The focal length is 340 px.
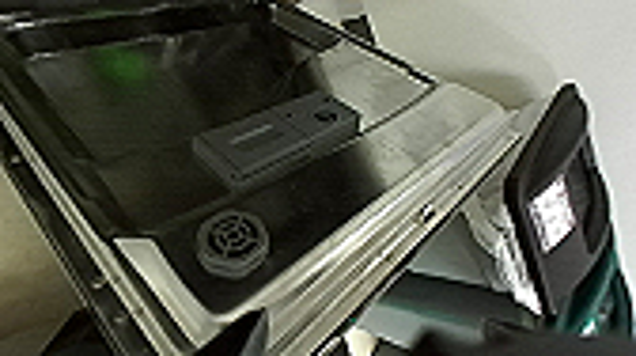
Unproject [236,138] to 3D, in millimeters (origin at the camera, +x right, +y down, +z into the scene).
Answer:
(-86, -42, 363)

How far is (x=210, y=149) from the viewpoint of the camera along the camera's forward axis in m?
0.35

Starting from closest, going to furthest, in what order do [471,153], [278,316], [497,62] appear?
[278,316], [471,153], [497,62]

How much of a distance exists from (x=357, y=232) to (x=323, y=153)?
12.6 centimetres

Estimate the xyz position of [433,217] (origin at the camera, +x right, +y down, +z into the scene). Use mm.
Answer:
(129, 44, 383)

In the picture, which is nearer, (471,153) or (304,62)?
(471,153)

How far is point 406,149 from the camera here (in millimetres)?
391

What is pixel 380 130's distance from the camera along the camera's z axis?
0.41 meters

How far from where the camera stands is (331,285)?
0.900ft

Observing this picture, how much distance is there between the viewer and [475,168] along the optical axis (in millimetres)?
454

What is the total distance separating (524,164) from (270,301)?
543 millimetres

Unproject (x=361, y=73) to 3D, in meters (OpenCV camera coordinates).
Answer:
(0.071, -0.170, 0.558)

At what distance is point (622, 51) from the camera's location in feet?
2.50

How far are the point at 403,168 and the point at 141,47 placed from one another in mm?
476

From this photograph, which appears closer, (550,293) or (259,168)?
(259,168)

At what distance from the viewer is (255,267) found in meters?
0.25

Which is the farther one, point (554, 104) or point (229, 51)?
point (554, 104)

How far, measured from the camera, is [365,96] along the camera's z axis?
0.51 m

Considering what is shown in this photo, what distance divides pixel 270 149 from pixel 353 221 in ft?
0.40

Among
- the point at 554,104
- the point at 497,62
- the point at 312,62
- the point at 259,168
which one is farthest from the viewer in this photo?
the point at 497,62

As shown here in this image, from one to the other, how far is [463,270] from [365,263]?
0.55 metres

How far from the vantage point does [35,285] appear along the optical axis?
694mm

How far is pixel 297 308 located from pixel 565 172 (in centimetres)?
60.7
